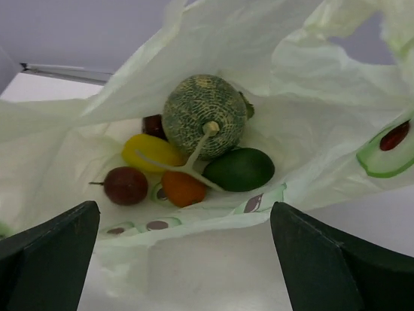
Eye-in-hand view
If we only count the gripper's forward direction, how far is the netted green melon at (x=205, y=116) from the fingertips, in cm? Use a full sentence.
Ignoring sideways offset, the netted green melon at (x=205, y=116) is ahead of the fingertips along the gripper's pointing direction by 18 centimetres.

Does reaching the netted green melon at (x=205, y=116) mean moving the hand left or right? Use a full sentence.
To reach the netted green melon at (x=205, y=116), the hand has to go right.

